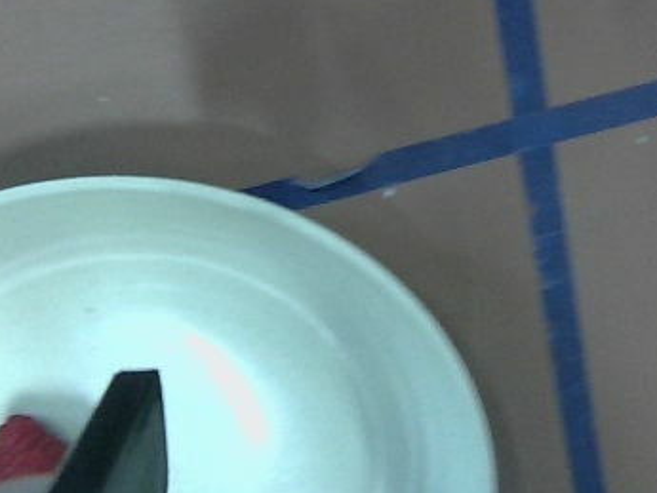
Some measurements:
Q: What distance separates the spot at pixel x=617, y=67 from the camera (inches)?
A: It's 8.8 in away.
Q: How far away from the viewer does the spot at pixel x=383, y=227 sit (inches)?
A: It's about 9.4 in away.
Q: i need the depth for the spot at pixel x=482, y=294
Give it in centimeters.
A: That's 24.8 cm.
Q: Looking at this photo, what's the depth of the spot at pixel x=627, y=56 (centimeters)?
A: 22.3 cm, roughly.
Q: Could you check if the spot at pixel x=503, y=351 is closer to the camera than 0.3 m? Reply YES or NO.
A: YES
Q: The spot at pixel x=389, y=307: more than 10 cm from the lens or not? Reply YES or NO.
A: YES
